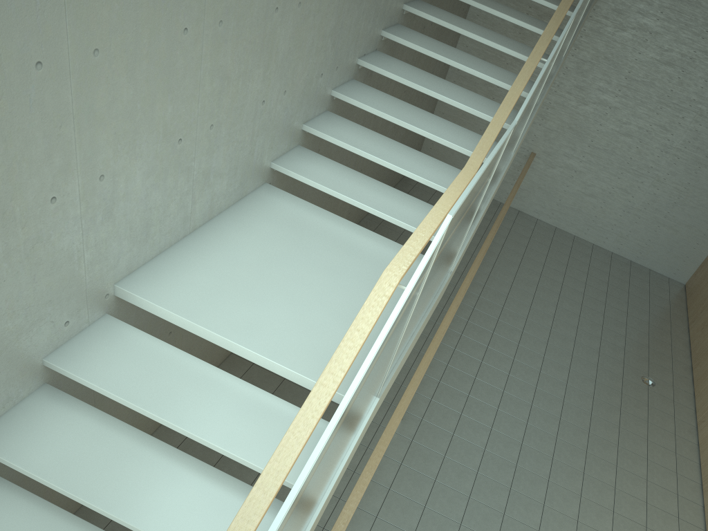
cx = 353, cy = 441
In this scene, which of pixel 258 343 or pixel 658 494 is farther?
pixel 658 494

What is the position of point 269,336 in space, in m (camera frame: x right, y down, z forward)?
(-0.47, -0.58, 3.23)

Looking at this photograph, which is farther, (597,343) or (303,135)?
(597,343)

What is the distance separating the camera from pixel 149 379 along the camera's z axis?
2.99m

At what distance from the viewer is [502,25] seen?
317 inches

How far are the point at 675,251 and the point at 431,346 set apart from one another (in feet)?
20.9

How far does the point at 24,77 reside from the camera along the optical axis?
2.07 m

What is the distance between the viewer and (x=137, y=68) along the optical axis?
2585 millimetres

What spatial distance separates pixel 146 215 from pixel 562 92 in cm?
751

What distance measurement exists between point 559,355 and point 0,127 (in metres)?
6.07

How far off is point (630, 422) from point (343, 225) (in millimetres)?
3971

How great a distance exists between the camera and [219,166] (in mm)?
3649

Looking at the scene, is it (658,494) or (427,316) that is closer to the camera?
(427,316)

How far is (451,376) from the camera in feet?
19.9

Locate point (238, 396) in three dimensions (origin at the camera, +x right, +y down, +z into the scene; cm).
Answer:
(-60, -23, 307)

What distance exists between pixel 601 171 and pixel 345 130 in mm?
5694

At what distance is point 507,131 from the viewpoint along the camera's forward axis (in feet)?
10.6

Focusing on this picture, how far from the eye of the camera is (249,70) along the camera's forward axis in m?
3.46

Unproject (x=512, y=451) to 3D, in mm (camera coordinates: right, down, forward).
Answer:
(1498, 99, 5546)

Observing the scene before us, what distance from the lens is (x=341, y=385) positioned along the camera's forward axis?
312 cm

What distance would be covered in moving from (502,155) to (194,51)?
1.90 metres

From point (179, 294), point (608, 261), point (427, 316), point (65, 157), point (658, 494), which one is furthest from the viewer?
point (608, 261)

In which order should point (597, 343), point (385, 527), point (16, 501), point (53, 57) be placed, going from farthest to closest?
point (597, 343) > point (385, 527) > point (16, 501) > point (53, 57)
